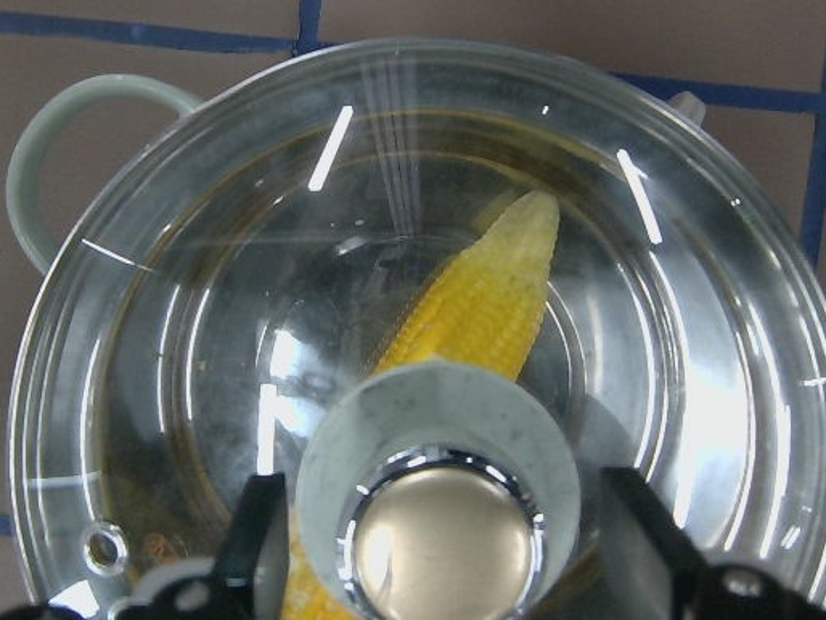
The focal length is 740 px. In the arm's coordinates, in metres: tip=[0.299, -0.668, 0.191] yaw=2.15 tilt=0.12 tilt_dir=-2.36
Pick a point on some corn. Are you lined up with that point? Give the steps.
Corn: pixel (476, 315)
Where the gripper would land: (442, 508)
Gap right in the picture ≈ 0.016 m
Gap up in the picture ≈ 0.032 m
Picture right, in the arm's axes = (cos(yaw), sin(yaw)) = (cos(2.15), sin(2.15)) = (-0.547, 0.837)
Picture up, in the arm's axes = (-sin(yaw), cos(yaw)) = (-0.837, -0.547)
Move = gap right * picture right + gap up * picture up = 0.016 * (-0.547, 0.837) + 0.032 * (-0.837, -0.547) = (-0.036, -0.004) m
Goal = tip + move = (0.299, -0.668) + (-0.036, -0.004) = (0.263, -0.672) m
Distance to move = sqrt((-0.036)^2 + (-0.004)^2) = 0.036 m
Lined up (within 0.02 m)? 0.036 >= 0.02, so no
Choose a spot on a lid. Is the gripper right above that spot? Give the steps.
Lid: pixel (241, 275)
Where the gripper would land: (442, 508)
Gap right in the picture ≈ -0.068 m
Gap up in the picture ≈ 0.047 m
Picture right, in the arm's axes = (cos(yaw), sin(yaw)) = (cos(2.15), sin(2.15)) = (-0.547, 0.837)
Picture up, in the arm's axes = (-sin(yaw), cos(yaw)) = (-0.837, -0.547)
Move = gap right * picture right + gap up * picture up = -0.068 * (-0.547, 0.837) + 0.047 * (-0.837, -0.547) = (-0.002, -0.083) m
Goal = tip + move = (0.299, -0.668) + (-0.002, -0.083) = (0.297, -0.751) m
Distance to move = sqrt((-0.002)^2 + (-0.083)^2) = 0.083 m
Lined up (within 0.02 m)? 0.083 >= 0.02, so no
